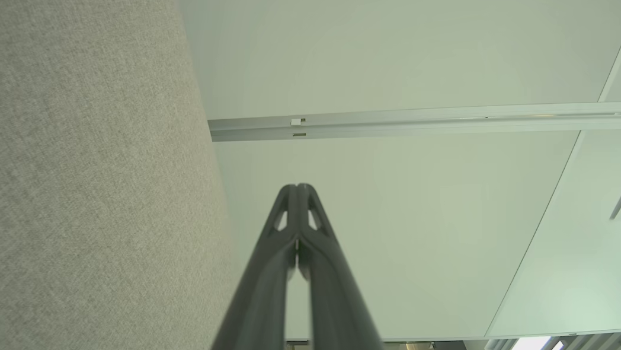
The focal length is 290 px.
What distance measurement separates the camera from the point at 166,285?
0.26 meters

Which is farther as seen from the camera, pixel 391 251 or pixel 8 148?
pixel 391 251

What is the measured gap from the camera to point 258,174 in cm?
81.5

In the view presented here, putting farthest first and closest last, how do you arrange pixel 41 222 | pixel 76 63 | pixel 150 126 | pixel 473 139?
pixel 473 139 → pixel 150 126 → pixel 76 63 → pixel 41 222

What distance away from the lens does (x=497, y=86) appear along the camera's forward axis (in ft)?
2.18

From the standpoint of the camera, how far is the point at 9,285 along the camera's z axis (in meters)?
0.12

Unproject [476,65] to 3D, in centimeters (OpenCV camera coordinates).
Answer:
(35.9, -23.8, 64.3)

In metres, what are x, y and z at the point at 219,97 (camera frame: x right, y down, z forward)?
(-0.223, -0.192, 0.693)

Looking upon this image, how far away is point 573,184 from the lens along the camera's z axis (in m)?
0.79

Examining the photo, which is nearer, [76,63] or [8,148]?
[8,148]

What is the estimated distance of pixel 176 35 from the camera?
11.79 inches

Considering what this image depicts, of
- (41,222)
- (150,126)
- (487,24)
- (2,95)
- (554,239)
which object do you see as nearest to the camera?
(2,95)

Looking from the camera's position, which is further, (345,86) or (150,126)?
(345,86)

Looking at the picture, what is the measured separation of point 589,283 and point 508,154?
2.141 feet

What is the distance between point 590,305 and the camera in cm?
104.1

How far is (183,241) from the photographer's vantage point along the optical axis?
0.30 metres

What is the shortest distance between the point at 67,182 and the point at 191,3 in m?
0.58

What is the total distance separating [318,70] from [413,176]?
37.8 centimetres

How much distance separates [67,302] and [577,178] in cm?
105.7

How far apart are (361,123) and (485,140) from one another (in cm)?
30.7

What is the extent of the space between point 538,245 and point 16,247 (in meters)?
1.15

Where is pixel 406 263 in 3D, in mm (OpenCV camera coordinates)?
(311, 286, 952)

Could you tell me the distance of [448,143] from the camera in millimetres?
739
